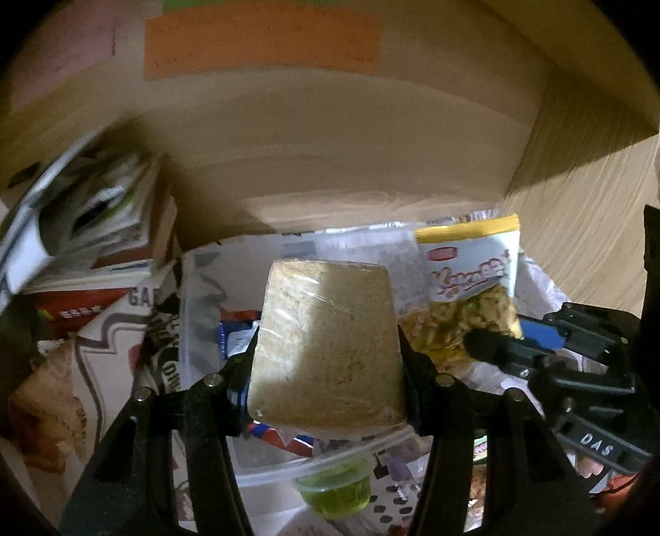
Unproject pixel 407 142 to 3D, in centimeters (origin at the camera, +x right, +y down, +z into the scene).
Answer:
(8.8, -14.3, 25.5)

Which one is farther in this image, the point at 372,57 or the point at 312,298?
the point at 372,57

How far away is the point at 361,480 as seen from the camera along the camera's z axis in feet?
0.359

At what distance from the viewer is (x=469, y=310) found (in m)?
0.122

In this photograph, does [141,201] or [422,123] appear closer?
[141,201]

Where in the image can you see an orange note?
[260,41]

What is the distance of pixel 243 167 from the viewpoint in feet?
0.722

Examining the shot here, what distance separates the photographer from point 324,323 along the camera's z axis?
0.301 feet

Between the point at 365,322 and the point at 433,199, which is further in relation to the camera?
the point at 433,199

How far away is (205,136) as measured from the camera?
183 mm

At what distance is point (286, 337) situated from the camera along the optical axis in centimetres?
8.7

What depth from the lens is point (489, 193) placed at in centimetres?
36.3

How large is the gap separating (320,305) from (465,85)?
0.302 m

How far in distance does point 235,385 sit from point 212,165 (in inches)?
8.06

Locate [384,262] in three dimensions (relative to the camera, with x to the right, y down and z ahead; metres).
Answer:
(0.067, -0.006, 0.307)

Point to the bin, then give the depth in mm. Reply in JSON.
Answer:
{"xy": [264, 470], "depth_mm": 87}

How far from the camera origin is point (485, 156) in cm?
30.0

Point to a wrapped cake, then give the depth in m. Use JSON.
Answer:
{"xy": [326, 342], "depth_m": 0.086}

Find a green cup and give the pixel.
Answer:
(336, 489)

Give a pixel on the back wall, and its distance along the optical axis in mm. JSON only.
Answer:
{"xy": [351, 149], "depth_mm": 244}

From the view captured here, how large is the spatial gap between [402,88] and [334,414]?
27.3cm

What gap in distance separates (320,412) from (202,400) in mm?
37
